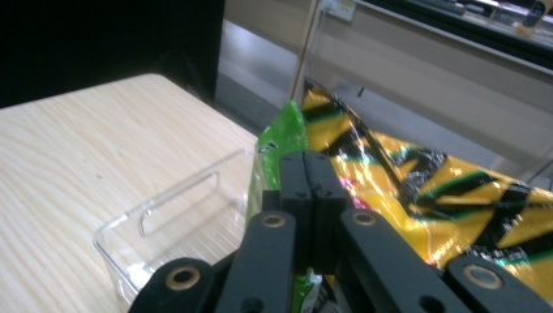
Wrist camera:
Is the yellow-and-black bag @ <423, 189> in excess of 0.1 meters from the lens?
yes
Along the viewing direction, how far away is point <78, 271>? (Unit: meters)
0.245 meters
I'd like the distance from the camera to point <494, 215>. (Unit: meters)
0.132 meters
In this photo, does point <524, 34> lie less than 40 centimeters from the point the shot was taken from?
no
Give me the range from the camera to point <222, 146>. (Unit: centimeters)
40.8 centimeters
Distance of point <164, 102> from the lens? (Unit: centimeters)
46.3 centimeters
